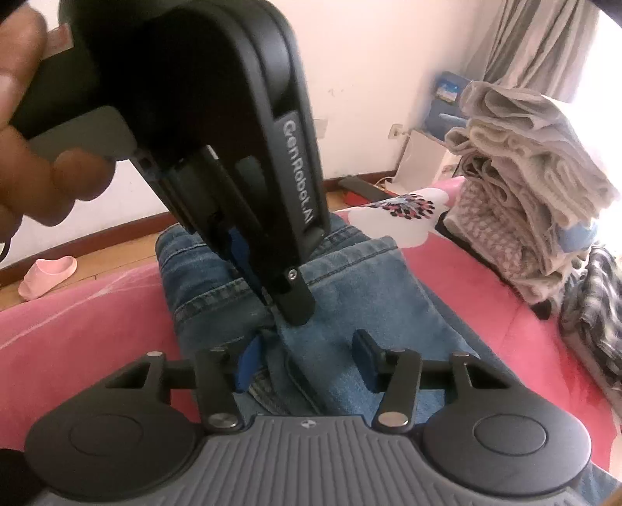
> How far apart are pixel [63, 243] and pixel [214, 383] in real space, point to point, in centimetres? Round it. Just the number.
109
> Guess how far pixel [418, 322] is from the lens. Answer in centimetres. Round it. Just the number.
20
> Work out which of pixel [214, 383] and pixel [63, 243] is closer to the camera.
pixel [214, 383]
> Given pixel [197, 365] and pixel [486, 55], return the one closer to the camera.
pixel [197, 365]
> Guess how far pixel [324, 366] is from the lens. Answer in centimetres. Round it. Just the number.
15
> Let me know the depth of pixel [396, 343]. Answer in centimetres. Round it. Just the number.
18
